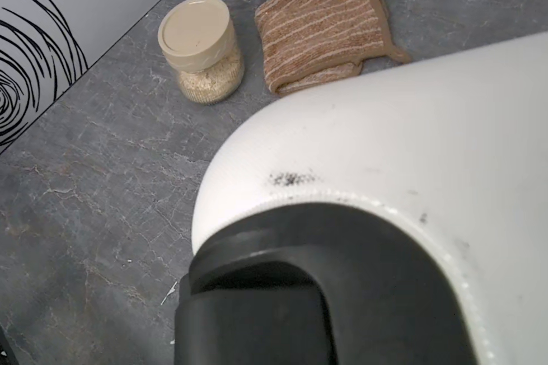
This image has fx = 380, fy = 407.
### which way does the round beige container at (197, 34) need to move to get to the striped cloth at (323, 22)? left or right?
Right

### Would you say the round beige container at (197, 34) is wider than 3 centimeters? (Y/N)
Y

